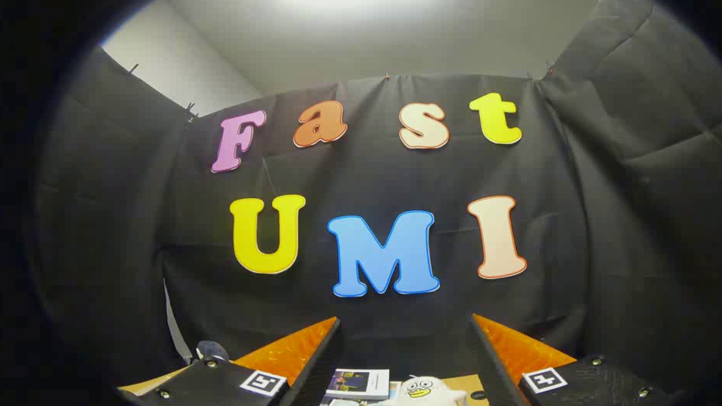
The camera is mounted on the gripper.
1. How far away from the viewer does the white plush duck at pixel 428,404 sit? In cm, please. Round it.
35 centimeters
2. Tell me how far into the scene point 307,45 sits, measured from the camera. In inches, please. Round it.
90 inches
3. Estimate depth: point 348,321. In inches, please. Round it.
31 inches
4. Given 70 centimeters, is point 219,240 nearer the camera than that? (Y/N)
N
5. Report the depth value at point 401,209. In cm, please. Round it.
87 centimeters
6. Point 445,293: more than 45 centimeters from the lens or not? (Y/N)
Y
